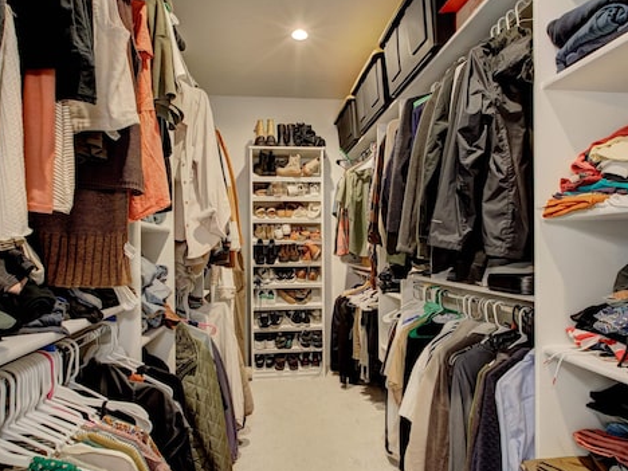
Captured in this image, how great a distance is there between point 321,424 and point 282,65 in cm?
256

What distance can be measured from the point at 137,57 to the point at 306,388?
270cm

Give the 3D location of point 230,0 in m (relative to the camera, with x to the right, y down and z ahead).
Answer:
(-0.46, -1.28, 2.19)

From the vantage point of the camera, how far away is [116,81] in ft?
2.78

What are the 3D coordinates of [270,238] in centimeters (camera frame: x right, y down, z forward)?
(-39, 3, 348)

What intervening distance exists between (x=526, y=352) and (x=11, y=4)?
1470 mm

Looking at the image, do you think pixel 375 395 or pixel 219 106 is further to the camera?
pixel 219 106

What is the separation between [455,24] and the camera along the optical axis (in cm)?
168

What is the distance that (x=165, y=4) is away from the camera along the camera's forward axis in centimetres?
146

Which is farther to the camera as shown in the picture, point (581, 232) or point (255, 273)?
point (255, 273)

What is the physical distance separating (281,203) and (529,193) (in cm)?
268

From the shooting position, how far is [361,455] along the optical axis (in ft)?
6.82

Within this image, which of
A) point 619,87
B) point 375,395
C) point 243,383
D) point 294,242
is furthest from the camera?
point 294,242

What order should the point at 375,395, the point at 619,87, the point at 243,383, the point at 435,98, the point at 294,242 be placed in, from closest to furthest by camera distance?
the point at 619,87
the point at 435,98
the point at 243,383
the point at 375,395
the point at 294,242

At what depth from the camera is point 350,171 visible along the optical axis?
3070mm

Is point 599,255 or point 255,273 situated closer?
point 599,255

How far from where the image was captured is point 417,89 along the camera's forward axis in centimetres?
204

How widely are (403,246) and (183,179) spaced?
0.96 m

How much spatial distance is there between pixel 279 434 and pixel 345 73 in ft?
8.74

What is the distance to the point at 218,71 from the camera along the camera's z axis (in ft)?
10.1

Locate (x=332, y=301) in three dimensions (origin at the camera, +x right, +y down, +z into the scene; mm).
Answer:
(172, 641, 3764)

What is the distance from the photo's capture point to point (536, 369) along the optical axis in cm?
107

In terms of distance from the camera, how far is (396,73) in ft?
7.00
